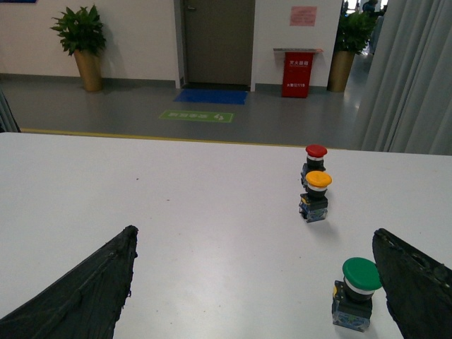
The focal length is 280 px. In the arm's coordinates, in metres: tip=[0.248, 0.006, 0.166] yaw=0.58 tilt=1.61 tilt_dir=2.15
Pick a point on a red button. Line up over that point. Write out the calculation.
Red button: pixel (316, 157)
Spot straight below the gripper: below the image
Offset right in the image ~ 0.142 m
Offset up in the image ~ 0.363 m
Image right, in the arm's axes = (cos(yaw), sin(yaw)) = (cos(0.58), sin(0.58)) = (0.836, 0.548)
Image up, in the arm's axes = (-sin(yaw), cos(yaw)) = (-0.548, 0.836)
Move = offset right * image right + offset up * image up = 0.142 * (0.836, 0.548) + 0.363 * (-0.548, 0.836) = (-0.080, 0.381) m
New position = tip + move = (0.248, 0.006) + (-0.080, 0.381) = (0.168, 0.387) m
Length of the move = sqrt((-0.080)**2 + 0.381**2) = 0.389 m
Lined up before the move (within 0.02 m)? 0.389 >= 0.02, so no
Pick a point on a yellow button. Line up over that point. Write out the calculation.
Yellow button: pixel (317, 194)
Spot straight below the gripper: below the image
Offset right in the image ~ 0.120 m
Offset up in the image ~ 0.269 m
Image right, in the arm's axes = (cos(yaw), sin(yaw)) = (cos(0.58), sin(0.58)) = (0.836, 0.548)
Image up, in the arm's axes = (-sin(yaw), cos(yaw)) = (-0.548, 0.836)
Move = offset right * image right + offset up * image up = 0.120 * (0.836, 0.548) + 0.269 * (-0.548, 0.836) = (-0.047, 0.291) m
New position = tip + move = (0.248, 0.006) + (-0.047, 0.291) = (0.201, 0.297) m
Length of the move = sqrt((-0.047)**2 + 0.291**2) = 0.295 m
Lined up before the move (within 0.02 m)? 0.295 >= 0.02, so no
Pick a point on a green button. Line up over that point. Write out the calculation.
Green button: pixel (357, 291)
Spot straight below the gripper: below the image
Offset right in the image ~ 0.102 m
Offset up in the image ~ 0.088 m
Image right, in the arm's axes = (cos(yaw), sin(yaw)) = (cos(0.58), sin(0.58)) = (0.836, 0.548)
Image up, in the arm's axes = (-sin(yaw), cos(yaw)) = (-0.548, 0.836)
Move = offset right * image right + offset up * image up = 0.102 * (0.836, 0.548) + 0.088 * (-0.548, 0.836) = (0.037, 0.129) m
New position = tip + move = (0.248, 0.006) + (0.037, 0.129) = (0.285, 0.135) m
Length of the move = sqrt(0.037**2 + 0.129**2) = 0.134 m
Lined up before the move (within 0.02 m)? 0.134 >= 0.02, so no
